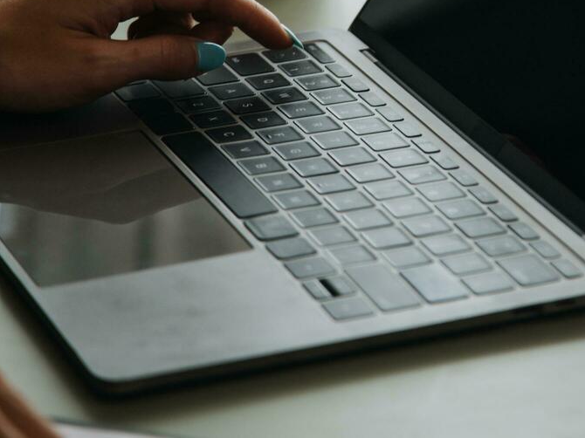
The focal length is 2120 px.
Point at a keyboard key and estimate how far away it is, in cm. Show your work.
Location: (220, 175)
Edges: (169, 135), (264, 214)
Size in pixels = √((264 − 169)² + (214 − 135)²) = 124 px
True size ≈ 4.8 cm
Distance = focal length × true size ÷ size in pixels = 2120 × 4.8 ÷ 124 = 82.1 cm
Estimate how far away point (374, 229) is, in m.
0.785
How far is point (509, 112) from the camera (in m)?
0.855
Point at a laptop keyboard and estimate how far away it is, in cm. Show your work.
Location: (343, 184)
Edges: (131, 85), (578, 277)
Size in pixels = √((578 − 131)² + (277 − 85)²) = 486 px
True size ≈ 18.8 cm
Distance = focal length × true size ÷ size in pixels = 2120 × 18.8 ÷ 486 = 82.0 cm
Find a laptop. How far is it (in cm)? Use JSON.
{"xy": [469, 69], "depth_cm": 88.7}
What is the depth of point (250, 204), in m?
0.800
